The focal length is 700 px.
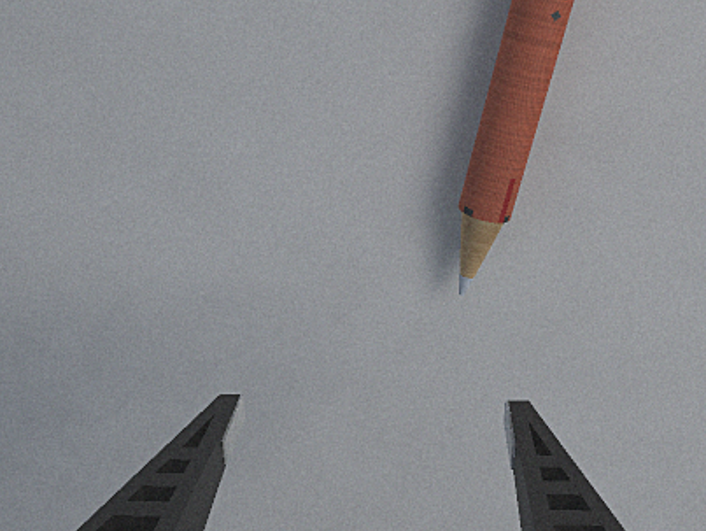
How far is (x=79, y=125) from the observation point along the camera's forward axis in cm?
20.2

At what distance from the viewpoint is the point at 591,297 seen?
8.19 inches

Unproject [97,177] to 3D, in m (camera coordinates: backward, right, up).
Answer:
(-0.208, -0.073, 0.026)

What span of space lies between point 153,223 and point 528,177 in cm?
11.0

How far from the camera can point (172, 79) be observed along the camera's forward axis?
0.193 metres

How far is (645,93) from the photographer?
0.182 metres

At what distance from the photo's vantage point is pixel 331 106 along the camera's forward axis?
0.192 m

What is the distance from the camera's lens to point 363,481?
245 mm

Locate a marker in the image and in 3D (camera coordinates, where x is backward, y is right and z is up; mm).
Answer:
[536,21], at (-163, 45, 59)

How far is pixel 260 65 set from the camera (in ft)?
0.621

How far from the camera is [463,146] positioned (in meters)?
0.193

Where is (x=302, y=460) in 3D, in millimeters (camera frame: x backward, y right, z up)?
(-243, -16, -65)
